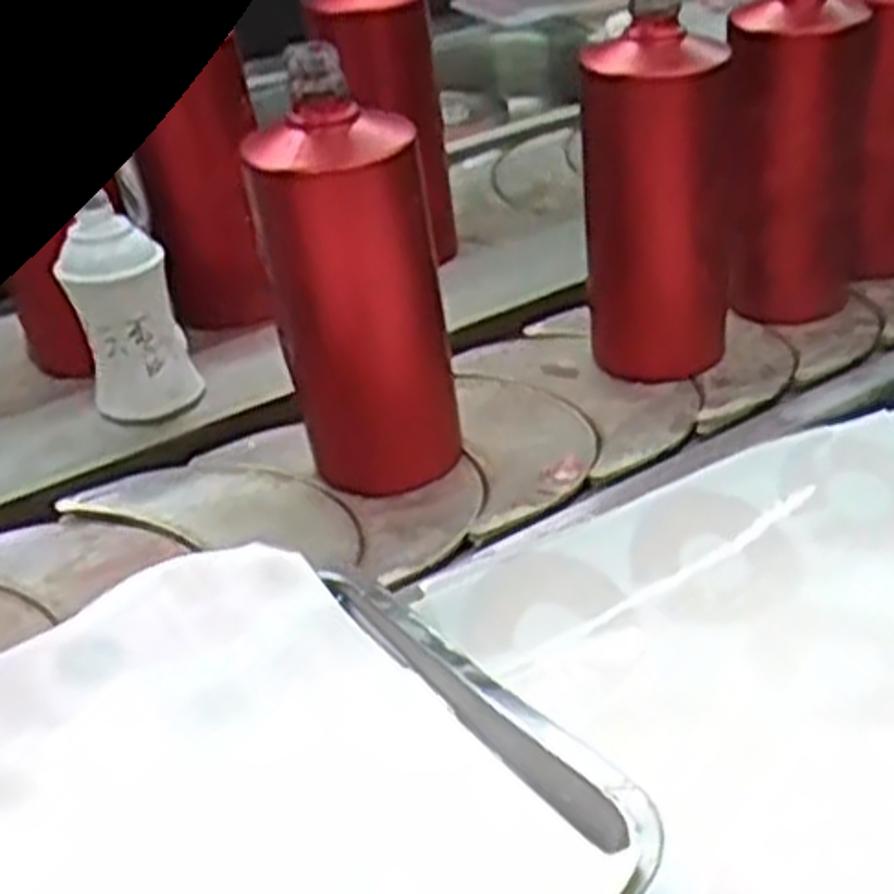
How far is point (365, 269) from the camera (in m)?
0.589
